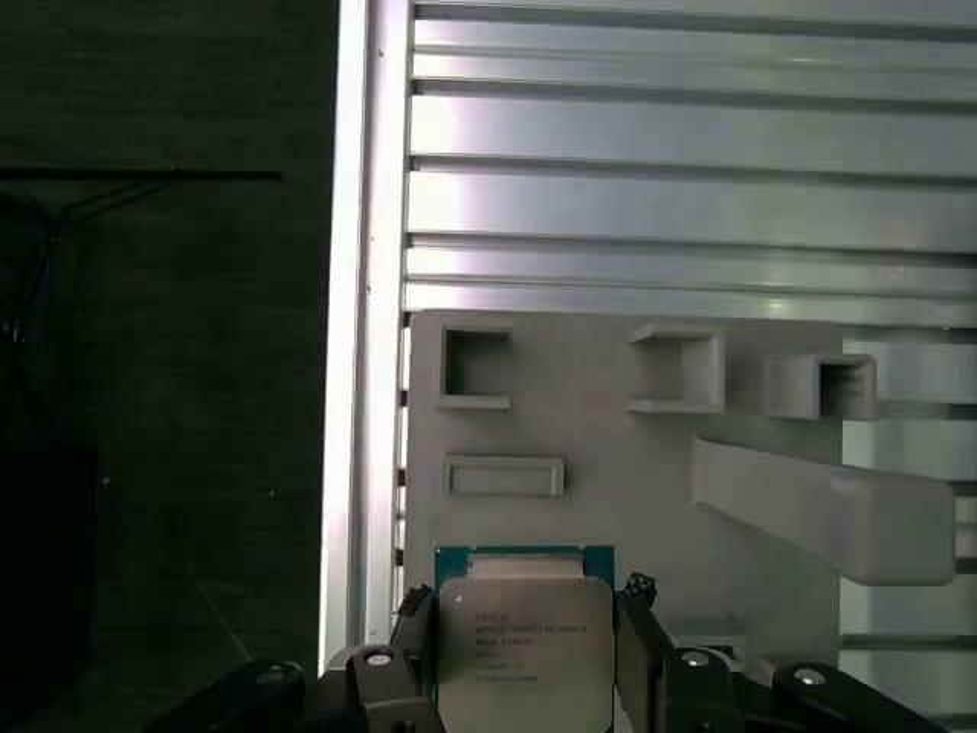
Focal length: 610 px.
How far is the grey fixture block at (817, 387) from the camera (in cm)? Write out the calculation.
True span ≈ 4.8 cm
Edge pixels: (764, 387), (875, 387)
Span in pixels = 875 - 764 = 111 px
Distance = focal length * true span / span in pixels = 610 * 4.8 / 111 = 26.4 cm
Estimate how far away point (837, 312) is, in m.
0.311
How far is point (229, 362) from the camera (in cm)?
113.5
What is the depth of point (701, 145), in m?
0.311
